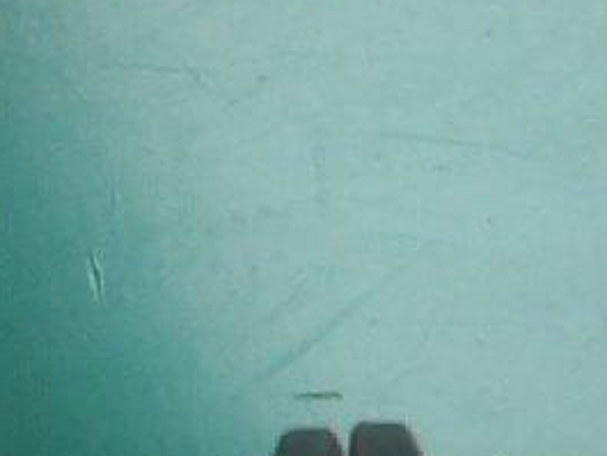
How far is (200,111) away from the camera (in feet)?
0.79

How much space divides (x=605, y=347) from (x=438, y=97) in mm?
63

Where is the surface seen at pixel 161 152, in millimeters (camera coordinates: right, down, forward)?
(-30, -16, 238)

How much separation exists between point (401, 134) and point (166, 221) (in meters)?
0.05

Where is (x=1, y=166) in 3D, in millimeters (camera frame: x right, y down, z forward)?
(-63, -13, 237)

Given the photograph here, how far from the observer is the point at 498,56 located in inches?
9.65

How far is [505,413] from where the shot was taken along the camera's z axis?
0.22 meters

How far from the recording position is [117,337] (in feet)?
0.74

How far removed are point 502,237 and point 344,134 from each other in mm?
40

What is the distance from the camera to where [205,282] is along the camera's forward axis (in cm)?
23.1

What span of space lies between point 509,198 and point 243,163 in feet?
0.18

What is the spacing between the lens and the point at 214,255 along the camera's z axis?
0.23 m

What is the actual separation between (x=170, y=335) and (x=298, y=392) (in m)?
0.03

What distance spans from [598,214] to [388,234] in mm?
45

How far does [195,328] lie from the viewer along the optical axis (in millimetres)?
228

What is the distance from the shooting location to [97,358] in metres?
0.23

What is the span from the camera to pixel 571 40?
246mm

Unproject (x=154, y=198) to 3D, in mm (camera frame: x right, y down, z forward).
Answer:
(-31, -6, 235)
